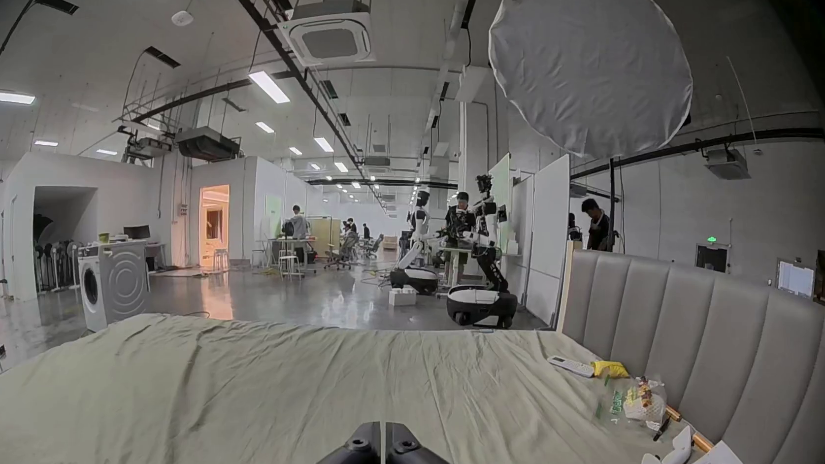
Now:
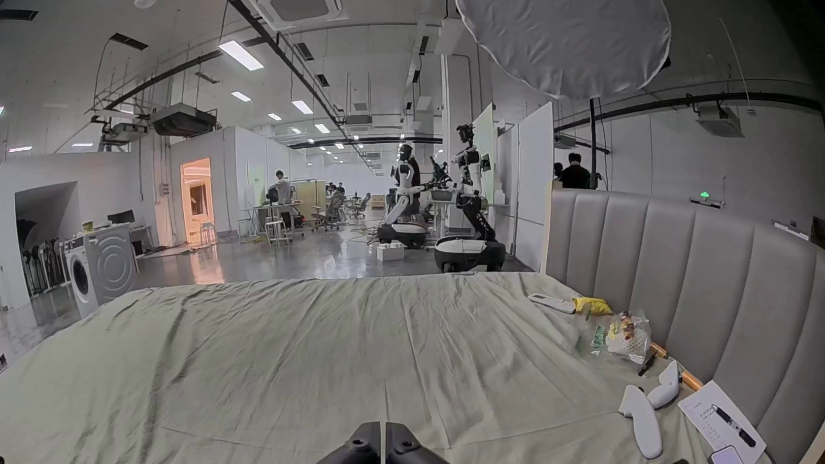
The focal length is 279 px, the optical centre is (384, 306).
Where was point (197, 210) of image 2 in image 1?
[212, 234]
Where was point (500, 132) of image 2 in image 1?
[515, 181]
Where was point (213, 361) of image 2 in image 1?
[233, 411]
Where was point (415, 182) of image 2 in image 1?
[430, 228]
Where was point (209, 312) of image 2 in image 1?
[226, 353]
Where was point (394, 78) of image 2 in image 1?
[414, 122]
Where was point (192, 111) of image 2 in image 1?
[217, 136]
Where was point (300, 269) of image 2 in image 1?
[309, 307]
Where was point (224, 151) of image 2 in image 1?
[244, 180]
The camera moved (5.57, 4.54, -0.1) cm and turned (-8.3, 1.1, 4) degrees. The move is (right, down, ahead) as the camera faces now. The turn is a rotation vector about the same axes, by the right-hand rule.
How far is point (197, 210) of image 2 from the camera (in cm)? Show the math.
In image 1: (212, 234)
Lens distortion: too large to triangulate
Estimated depth ≈ 619.2 cm
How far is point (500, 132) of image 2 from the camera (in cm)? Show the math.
In image 1: (515, 181)
Lens distortion: too large to triangulate
Estimated depth ≈ 344.6 cm
